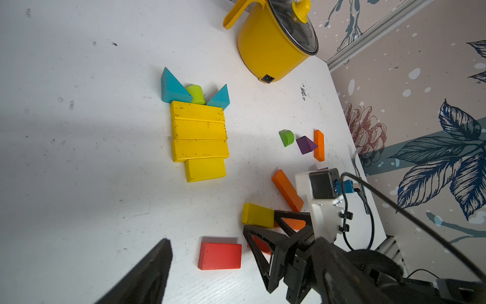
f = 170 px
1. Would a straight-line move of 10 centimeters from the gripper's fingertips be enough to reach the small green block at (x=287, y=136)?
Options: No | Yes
No
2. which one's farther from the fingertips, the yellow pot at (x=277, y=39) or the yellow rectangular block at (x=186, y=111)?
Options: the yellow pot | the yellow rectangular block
the yellow pot
